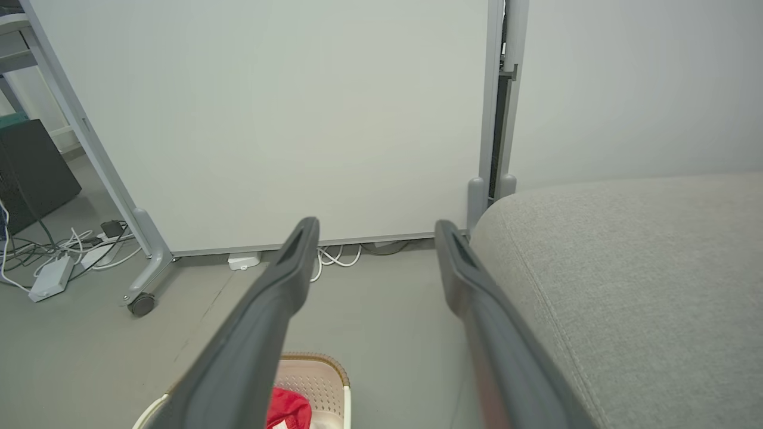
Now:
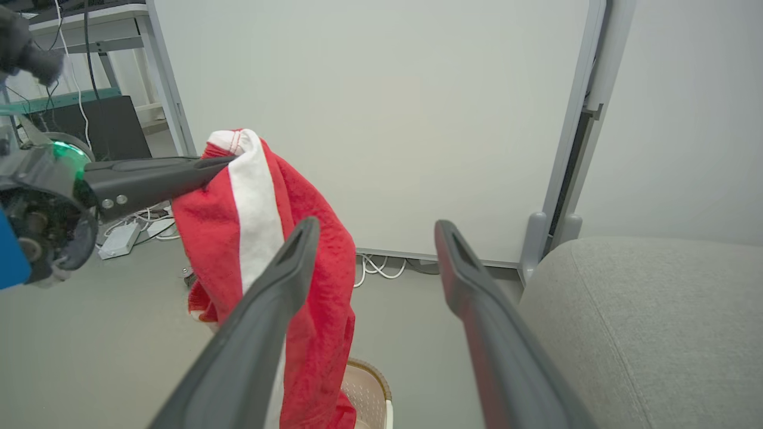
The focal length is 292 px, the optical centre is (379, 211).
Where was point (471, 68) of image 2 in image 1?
[387, 42]
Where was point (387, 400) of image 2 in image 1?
[345, 386]
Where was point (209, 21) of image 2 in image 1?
[100, 23]
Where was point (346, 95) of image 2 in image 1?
[265, 85]
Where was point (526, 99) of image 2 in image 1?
[445, 68]
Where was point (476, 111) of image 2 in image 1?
[399, 85]
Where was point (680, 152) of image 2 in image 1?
[594, 102]
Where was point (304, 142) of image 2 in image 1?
[230, 140]
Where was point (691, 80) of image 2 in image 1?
[594, 30]
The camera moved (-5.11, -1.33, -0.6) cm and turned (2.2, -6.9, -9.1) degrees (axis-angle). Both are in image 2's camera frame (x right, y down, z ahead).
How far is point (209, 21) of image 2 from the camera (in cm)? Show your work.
In image 1: (100, 23)
Lens distortion: too large to triangulate
Depth ≈ 65.7 cm
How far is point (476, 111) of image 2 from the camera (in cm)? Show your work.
In image 1: (399, 85)
Lens distortion: small
Without the rotation = (399, 85) rotated by (-2.2, 6.9, 9.1) degrees = (453, 103)
Disparity in x = 453 - 476 = -23 px
Pixels from centre = 453 - 379 = 74 px
Depth = (focal length × move right - pixels from centre × move ahead) / disparity = (292 × (-5.11) - 74 × (-0.6)) / (-23) = (-1492.12 - (-44.4)) / (-23) = -1447.72 / (-23) = 62.9 cm
